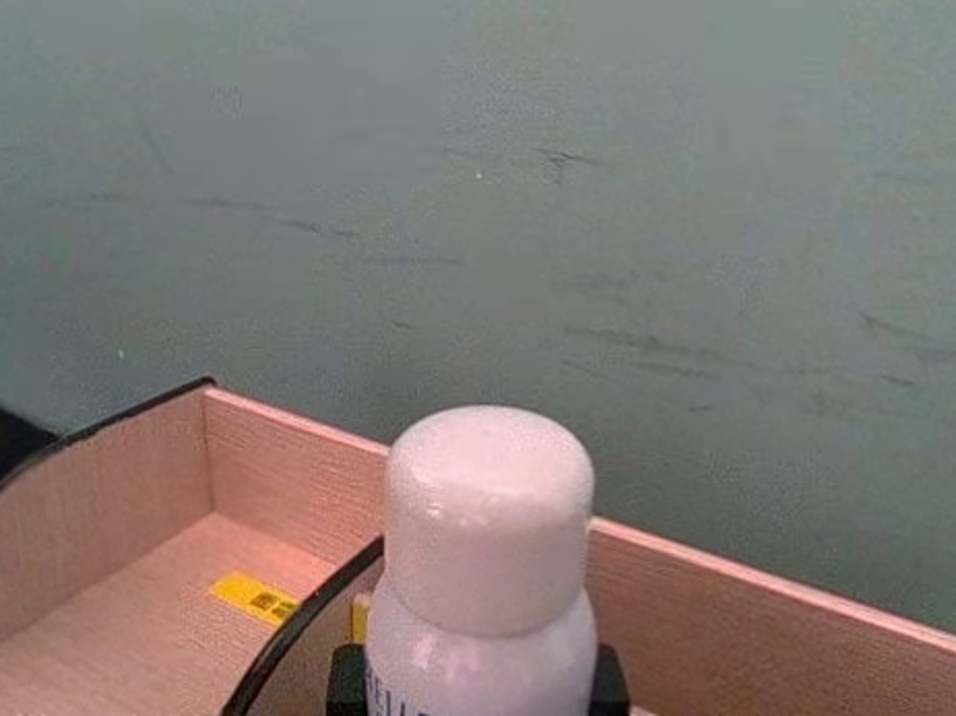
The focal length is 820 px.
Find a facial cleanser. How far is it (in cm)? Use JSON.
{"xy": [484, 603], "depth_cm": 12.3}
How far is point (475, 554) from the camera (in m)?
0.119
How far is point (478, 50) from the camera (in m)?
0.283
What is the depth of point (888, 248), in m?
0.235
